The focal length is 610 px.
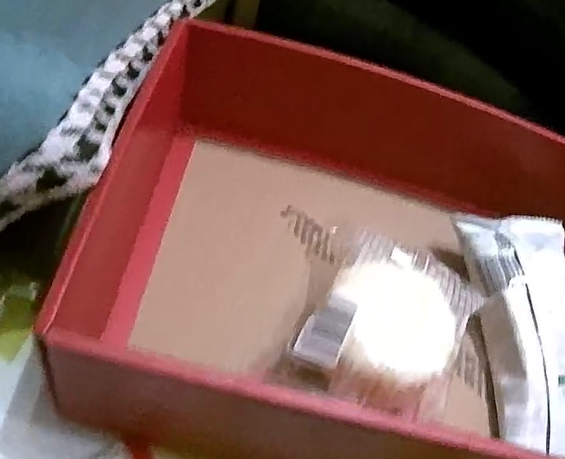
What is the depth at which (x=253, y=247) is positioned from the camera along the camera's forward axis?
0.972 ft

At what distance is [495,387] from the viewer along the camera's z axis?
274 mm

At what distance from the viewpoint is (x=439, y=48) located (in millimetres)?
378

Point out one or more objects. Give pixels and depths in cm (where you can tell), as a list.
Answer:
- clear wrapper [387, 322]
- long white packet [543, 331]: 27.3 cm
- red box [355, 429]: 18.5 cm

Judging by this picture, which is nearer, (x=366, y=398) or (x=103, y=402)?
(x=103, y=402)

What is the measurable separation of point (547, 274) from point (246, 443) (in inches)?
6.91

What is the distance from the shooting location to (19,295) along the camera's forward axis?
0.25 meters

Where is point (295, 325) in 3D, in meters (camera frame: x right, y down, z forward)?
(0.006, 0.043, 0.275)

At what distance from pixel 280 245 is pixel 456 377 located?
0.11 meters

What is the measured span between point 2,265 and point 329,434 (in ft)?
0.53

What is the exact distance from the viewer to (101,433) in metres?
0.22

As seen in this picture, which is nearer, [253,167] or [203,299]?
[203,299]

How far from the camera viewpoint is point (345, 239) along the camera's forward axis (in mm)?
312

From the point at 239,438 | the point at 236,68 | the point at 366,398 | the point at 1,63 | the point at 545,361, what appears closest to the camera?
the point at 1,63

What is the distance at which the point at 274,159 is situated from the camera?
0.34 metres

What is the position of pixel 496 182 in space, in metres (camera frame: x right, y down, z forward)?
(0.122, -0.030, 0.335)

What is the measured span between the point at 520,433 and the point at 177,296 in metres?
0.17

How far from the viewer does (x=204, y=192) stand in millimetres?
311
